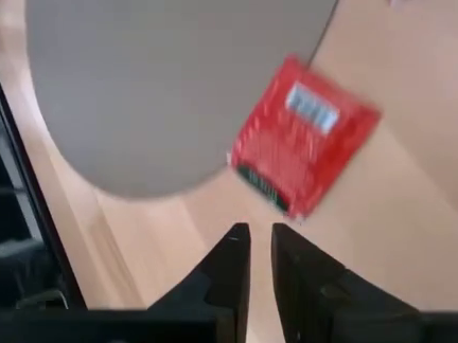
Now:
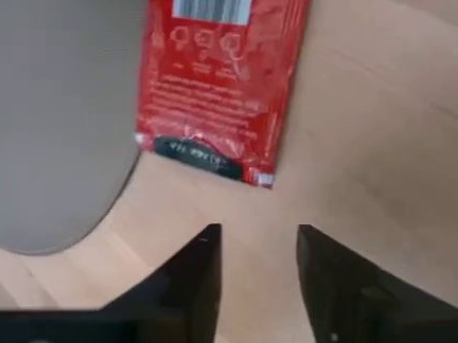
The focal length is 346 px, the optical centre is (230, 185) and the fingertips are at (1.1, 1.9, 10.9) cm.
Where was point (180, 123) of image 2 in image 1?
[262, 162]
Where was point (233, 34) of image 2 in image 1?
[316, 135]
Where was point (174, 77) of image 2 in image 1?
[269, 134]
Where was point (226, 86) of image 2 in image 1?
[299, 158]
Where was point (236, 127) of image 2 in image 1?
[296, 183]
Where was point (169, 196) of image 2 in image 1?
[234, 201]
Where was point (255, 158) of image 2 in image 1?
[299, 204]
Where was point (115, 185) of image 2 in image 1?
[197, 177]
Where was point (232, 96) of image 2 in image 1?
[301, 166]
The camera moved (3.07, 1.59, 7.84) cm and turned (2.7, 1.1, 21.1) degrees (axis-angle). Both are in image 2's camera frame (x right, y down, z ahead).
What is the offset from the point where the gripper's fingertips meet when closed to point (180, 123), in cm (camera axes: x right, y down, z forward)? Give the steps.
In image 1: (262, 162)
Lens distortion: small
Corrected for the turn = (262, 162) rotated by (-2.7, -1.1, -21.1) degrees = (248, 169)
Shift in x = 248 - 180 = 68 px
Pixels from centre = 248 - 230 = 18 px
Depth = (focal length * move right - pixels from centre * move ahead) / shift = (346 * 3.07 - 18 * 7.84) / 68 = (1062.22 - 141.12) / 68 = 921.1 / 68 = 13.5 cm
Right of the camera = (x - centre x) * depth / focal length = (180 - 230) * 13.5 / 346 = -2.0 cm
Down from the camera = (y - centre y) * depth / focal length = (123 - 185) * 13.5 / 346 = -2.4 cm
From the fingertips = (right, down, depth) - fingertips = (-2.0, -2.4, 13.5) - (1.1, 1.9, 10.9) = (-3.1, -4.3, 2.6) cm
Would the fingertips close on that exact spot? no
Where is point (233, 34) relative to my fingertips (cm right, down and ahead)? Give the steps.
In image 1: (316, 135)
Lens distortion: small
Corrected for the turn = (316, 135) rotated by (-2.7, -1.1, -21.1) degrees = (288, 125)
Shift in y = 125 - 34 = 91 px
Pixels from centre = 125 - 185 = -60 px
Depth = (focal length * move down - pixels from centre * move ahead) / shift = (346 * 1.59 - (-60) * 7.84) / 91 = (550.14 - (-470.4)) / 91 = 1020.54 / 91 = 11.2 cm
Right of the camera = (x - centre x) * depth / focal length = (233 - 230) * 11.2 / 346 = 0.1 cm
Down from the camera = (y - centre y) * depth / focal length = (34 - 185) * 11.2 / 346 = -4.9 cm
From the fingertips = (right, down, depth) - fingertips = (0.1, -4.9, 11.2) - (1.1, 1.9, 10.9) = (-1.0, -6.8, 0.3) cm
Would the fingertips close on that exact spot? no
